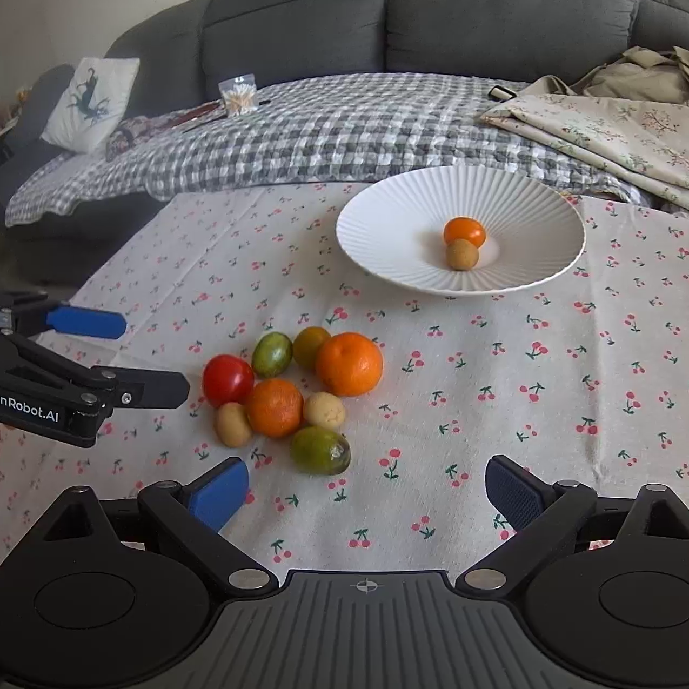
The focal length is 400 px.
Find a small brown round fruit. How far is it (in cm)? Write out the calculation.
Position in the image: (233, 430)
Edges: (224, 403), (238, 446)
Span in the image = √((238 − 224)² + (446 − 403)²) = 45 px
True span ≈ 2.9 cm
Depth = focal length × true span ÷ span in the image = 400 × 2.9 ÷ 45 = 25.8 cm
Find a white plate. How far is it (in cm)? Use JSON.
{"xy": [389, 228], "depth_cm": 35.6}
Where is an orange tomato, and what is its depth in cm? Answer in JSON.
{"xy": [459, 228], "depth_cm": 32.5}
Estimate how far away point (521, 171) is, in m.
0.393
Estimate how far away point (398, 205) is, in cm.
37.2
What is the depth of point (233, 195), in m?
0.513
